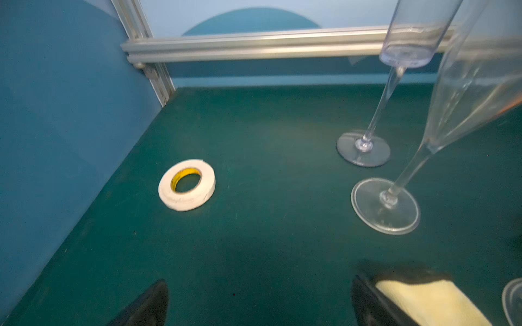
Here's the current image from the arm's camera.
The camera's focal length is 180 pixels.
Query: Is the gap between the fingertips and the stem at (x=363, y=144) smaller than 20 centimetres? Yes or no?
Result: No
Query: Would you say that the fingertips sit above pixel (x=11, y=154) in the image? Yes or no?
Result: No.
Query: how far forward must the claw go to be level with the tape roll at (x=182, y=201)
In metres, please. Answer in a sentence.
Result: Along the gripper's pointing direction, the tape roll at (x=182, y=201) lies ahead of the fingertips by 0.126 metres.
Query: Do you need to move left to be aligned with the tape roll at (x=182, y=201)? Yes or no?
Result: Yes
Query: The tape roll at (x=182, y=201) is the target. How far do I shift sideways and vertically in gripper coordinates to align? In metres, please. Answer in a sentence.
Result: The sideways and vertical offset from the gripper's axis to the tape roll at (x=182, y=201) is 0.092 metres to the left and 0.039 metres down.
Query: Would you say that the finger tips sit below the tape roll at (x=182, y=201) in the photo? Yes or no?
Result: Yes.
